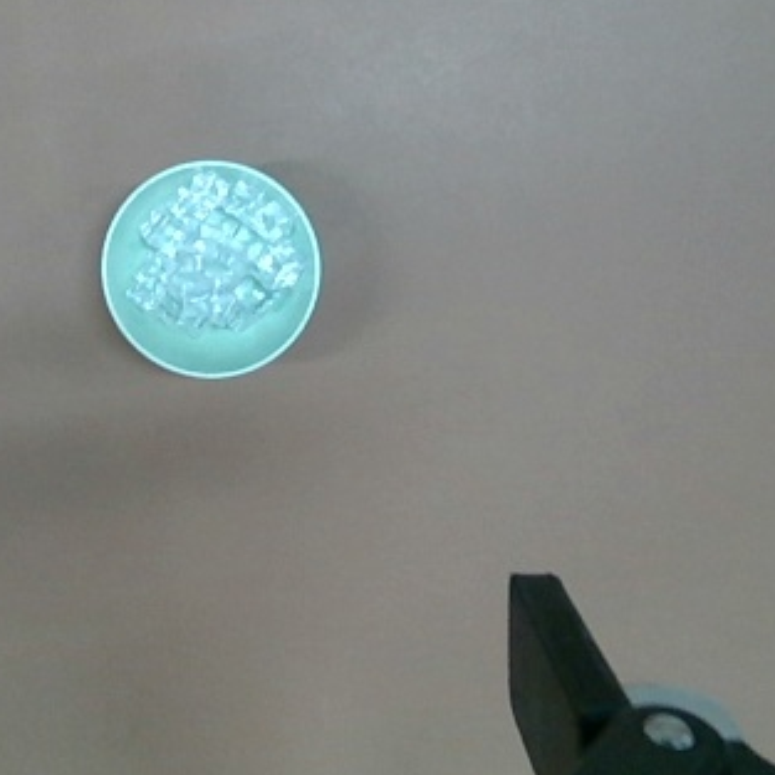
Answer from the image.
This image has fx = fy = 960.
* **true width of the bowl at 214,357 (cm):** 13.7
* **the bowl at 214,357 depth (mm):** 606
